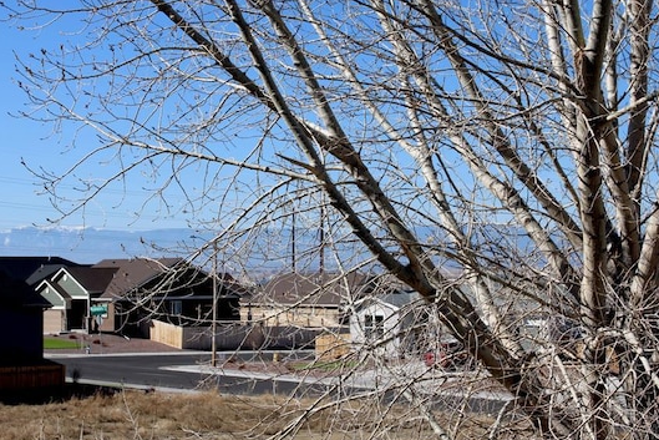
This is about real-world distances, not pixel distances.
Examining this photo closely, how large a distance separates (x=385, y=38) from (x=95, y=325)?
6042 centimetres

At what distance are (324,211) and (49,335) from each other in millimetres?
63508

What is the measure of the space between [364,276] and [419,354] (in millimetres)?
616

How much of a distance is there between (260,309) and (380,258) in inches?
39.8

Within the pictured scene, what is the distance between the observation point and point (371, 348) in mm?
5255

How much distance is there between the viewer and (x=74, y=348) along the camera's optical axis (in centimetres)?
5499

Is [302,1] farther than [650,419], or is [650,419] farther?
[302,1]

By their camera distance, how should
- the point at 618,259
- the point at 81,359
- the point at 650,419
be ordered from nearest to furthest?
1. the point at 650,419
2. the point at 618,259
3. the point at 81,359

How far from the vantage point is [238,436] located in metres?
6.23

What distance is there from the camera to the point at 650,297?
17.0 ft

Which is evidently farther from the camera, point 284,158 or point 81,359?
point 81,359

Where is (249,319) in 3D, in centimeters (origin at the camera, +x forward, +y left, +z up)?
(578, 46, -57)

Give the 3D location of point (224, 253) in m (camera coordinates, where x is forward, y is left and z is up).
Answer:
(5.39, 0.56, -0.18)

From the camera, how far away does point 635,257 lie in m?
5.62

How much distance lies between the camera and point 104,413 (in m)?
24.3

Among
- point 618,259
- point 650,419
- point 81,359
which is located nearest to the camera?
point 650,419

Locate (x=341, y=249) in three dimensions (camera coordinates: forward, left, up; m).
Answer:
(5.44, -0.07, -0.16)

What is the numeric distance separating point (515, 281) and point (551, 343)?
1.52 ft

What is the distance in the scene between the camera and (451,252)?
5.26 m

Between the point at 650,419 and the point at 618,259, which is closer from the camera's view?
the point at 650,419

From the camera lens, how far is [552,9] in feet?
18.3

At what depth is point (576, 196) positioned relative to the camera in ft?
18.0

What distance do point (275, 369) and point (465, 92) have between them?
1.96 metres
